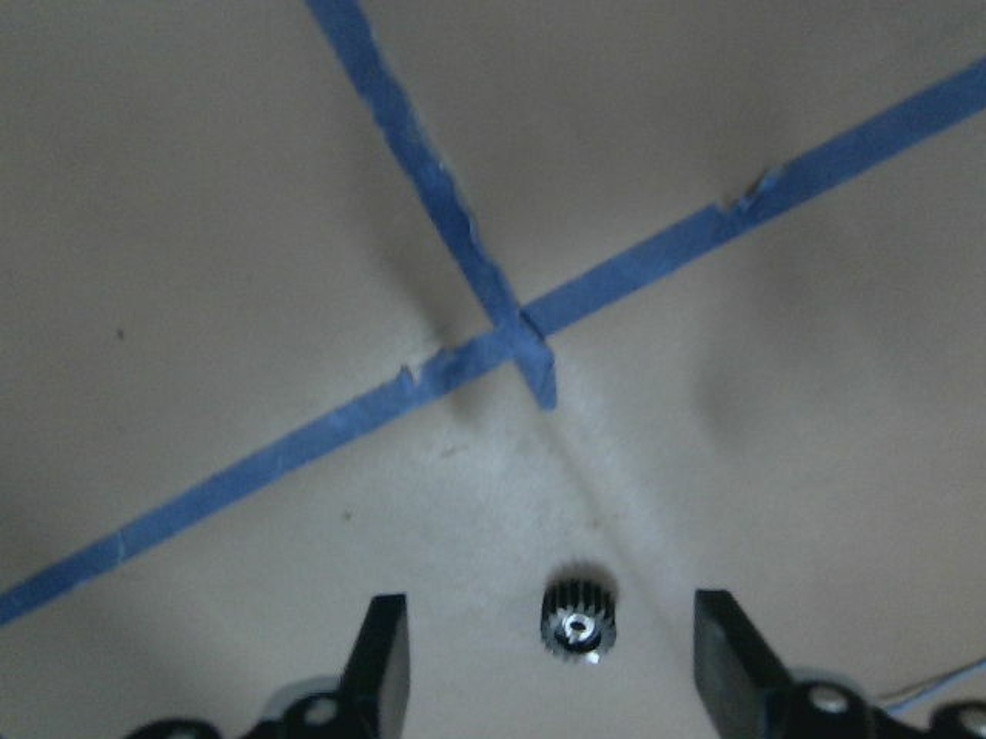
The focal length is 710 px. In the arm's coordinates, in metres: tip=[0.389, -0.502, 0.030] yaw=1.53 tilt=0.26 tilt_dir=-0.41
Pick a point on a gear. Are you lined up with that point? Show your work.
Gear: at (576, 608)
Spot straight below the gripper: (554, 532)
Offset right in the image: about 0.007 m
Offset up in the image: about -0.021 m
Image right, in the arm's axes = (cos(yaw), sin(yaw)) = (cos(1.53), sin(1.53)) = (0.041, 0.999)
Image up, in the arm's axes = (-sin(yaw), cos(yaw)) = (-0.999, 0.041)
Move = offset right * image right + offset up * image up = 0.007 * (0.041, 0.999) + (-0.021) * (-0.999, 0.041) = (0.021, 0.006) m
New position = tip + move = (0.389, -0.502) + (0.021, 0.006) = (0.410, -0.496) m
Length of the move = sqrt(0.021^2 + 0.006^2) = 0.022 m
Lined up (within 0.02 m)? 0.022 >= 0.02, so no
